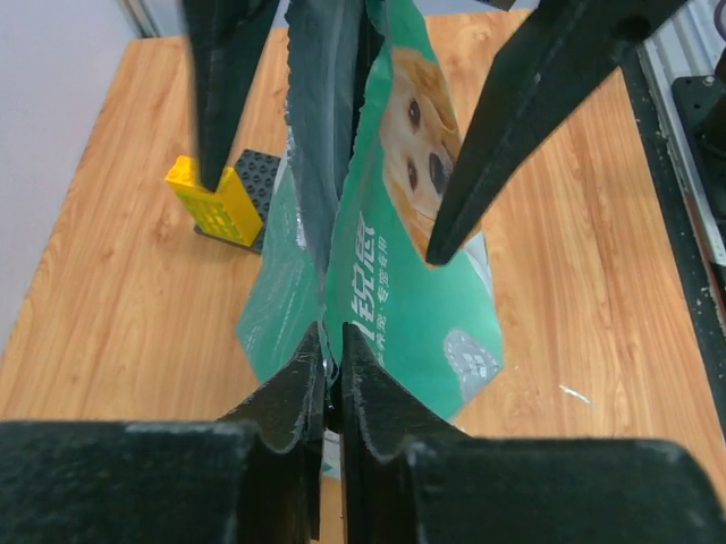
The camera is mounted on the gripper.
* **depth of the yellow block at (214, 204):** 18.8 inches
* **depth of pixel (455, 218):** 5.8 inches
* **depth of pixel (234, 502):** 1.2 inches
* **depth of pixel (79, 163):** 25.3 inches
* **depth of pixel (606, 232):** 20.5 inches
